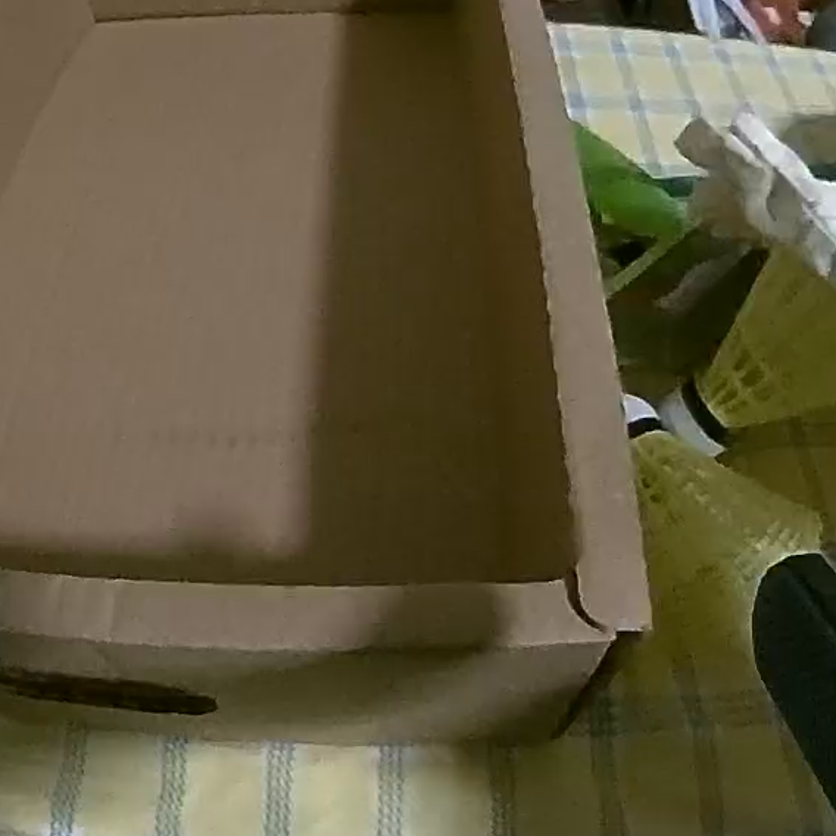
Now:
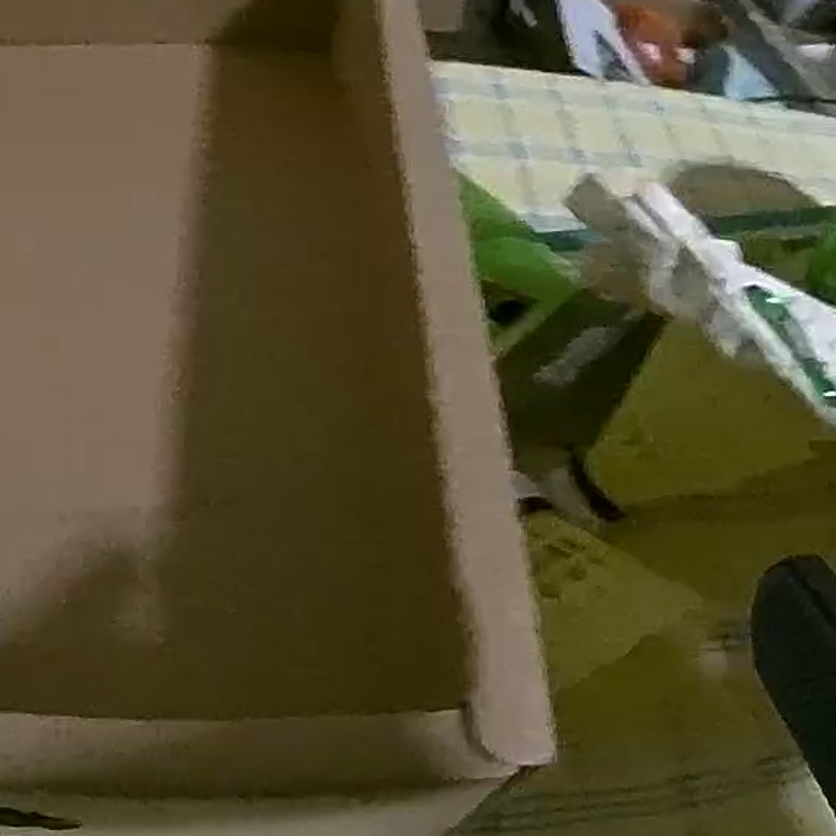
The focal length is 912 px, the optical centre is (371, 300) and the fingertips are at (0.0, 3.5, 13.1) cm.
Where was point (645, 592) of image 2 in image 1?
[750, 504]
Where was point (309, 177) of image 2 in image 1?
[437, 131]
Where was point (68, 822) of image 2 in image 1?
[206, 702]
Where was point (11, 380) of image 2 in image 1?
[156, 314]
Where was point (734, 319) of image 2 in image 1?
[827, 238]
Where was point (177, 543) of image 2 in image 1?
[314, 454]
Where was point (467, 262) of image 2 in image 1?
[579, 189]
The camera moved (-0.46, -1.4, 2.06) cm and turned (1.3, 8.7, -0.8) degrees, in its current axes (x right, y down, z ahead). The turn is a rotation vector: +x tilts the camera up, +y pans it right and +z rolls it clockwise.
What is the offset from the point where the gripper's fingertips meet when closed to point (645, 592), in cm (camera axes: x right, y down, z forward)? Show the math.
Match in image 1: (750, 504)
Lens distortion: significant, but it mostly cancels in the depth
Without the rotation = (750, 504) rotated by (-1.3, -8.7, 0.8) degrees = (595, 519)
Disparity in y = 519 - 592 = -73 px
Pixels from centre = 519 - 300 = 219 px
Depth = (focal length * move down - pixels from centre * move ahead) / disparity = (912 * (-1.4) - 219 * 2.06) / (-73) = (-1276.8 - 451.14) / (-73) = -1727.94 / (-73) = 23.7 cm
Right of the camera ~ 7.6 cm
Down from the camera ~ 8.1 cm
From the fingertips = (right, down, depth) - fingertips = (7.6, 8.1, 23.7) - (0.0, 3.5, 13.1) = (7.6, 4.6, 10.6) cm
Between the fingers? no
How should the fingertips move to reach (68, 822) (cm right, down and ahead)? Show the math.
Match in image 1: (206, 702)
Lens distortion: too large to triangulate
Estimated depth ~ 15.4 cm
Right of the camera ~ -6.1 cm
Down from the camera ~ 10.5 cm
From the fingertips = (right, down, depth) - fingertips = (-6.1, 10.5, 15.4) - (0.0, 3.5, 13.1) = (-6.1, 7.0, 2.3) cm
Between the fingers? no
